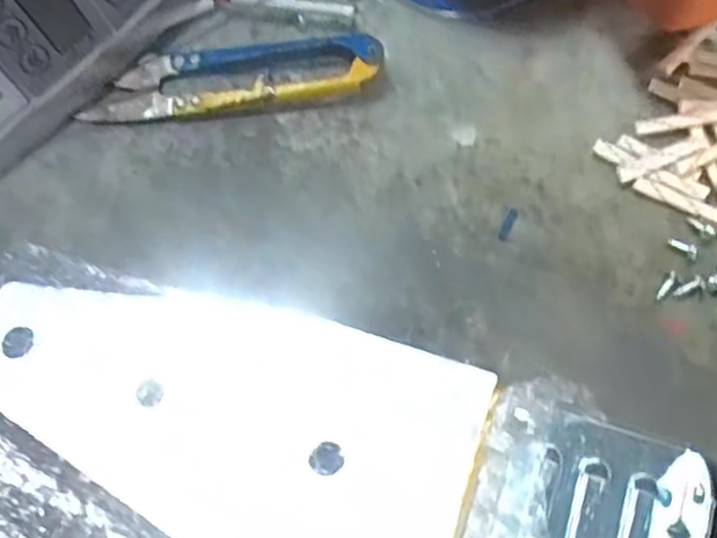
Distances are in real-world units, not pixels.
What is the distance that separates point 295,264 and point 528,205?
2.85 inches

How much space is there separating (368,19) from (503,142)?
0.205ft

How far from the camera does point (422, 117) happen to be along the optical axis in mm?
243

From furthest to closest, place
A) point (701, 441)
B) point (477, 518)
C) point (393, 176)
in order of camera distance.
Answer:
point (393, 176) → point (701, 441) → point (477, 518)

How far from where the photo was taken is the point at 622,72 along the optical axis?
0.248m

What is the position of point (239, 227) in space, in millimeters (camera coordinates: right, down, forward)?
(-36, -12, 229)

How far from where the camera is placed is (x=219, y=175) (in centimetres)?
23.6

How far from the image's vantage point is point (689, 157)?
9.17 inches

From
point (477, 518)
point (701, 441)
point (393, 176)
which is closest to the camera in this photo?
point (477, 518)

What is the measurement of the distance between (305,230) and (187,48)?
74 mm

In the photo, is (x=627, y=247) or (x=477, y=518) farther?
(x=627, y=247)

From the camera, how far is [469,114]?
0.243m

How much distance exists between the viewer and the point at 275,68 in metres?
0.247

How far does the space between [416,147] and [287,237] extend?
0.163 ft

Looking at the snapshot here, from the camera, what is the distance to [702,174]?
234 mm

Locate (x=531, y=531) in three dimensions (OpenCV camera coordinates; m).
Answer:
(0.039, 0.059, 0.174)

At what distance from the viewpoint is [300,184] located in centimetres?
23.5

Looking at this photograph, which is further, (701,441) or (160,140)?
(160,140)

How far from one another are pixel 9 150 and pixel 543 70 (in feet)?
0.560

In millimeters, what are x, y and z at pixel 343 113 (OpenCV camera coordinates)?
(-5, -50, 244)

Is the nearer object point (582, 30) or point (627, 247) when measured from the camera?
point (627, 247)

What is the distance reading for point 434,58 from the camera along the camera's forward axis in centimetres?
25.0

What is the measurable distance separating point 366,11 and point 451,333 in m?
0.113
